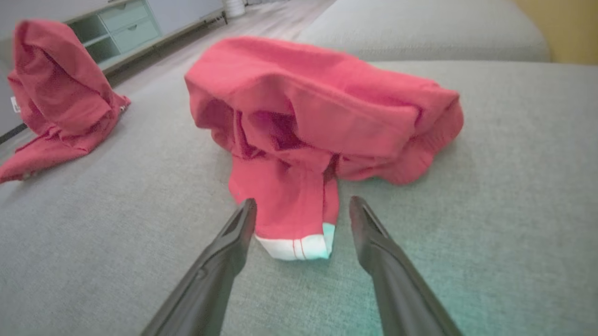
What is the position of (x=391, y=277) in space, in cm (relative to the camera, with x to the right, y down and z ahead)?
(2.9, 2.9, 7.2)

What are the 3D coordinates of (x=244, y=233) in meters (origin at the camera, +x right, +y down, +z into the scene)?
(-0.021, 0.018, 0.089)

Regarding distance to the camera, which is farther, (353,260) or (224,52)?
(224,52)

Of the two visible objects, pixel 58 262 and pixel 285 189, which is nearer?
pixel 285 189

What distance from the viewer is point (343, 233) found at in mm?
145

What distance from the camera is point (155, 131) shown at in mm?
286

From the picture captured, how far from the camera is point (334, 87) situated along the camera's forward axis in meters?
0.148

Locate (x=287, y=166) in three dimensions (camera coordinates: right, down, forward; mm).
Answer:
(-9, -15, 169)

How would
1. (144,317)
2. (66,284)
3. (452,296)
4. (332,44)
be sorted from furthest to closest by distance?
1. (332,44)
2. (66,284)
3. (144,317)
4. (452,296)

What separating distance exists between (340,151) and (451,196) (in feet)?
0.257

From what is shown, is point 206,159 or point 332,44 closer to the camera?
point 206,159

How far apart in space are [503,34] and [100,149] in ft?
2.246

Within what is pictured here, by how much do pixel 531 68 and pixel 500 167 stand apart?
193 millimetres

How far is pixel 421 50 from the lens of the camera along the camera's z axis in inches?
17.38

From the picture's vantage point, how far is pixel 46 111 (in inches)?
9.84

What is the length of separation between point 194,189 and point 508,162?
0.241 meters

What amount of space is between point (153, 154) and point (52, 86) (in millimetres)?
149

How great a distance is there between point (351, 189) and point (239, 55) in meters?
0.131

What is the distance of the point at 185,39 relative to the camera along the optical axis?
247.2 cm

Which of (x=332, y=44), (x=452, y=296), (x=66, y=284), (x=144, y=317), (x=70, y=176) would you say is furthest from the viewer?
(x=332, y=44)

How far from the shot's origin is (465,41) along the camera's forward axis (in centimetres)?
41.7

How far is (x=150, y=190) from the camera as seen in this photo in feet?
0.700

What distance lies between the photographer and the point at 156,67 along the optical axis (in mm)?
1908
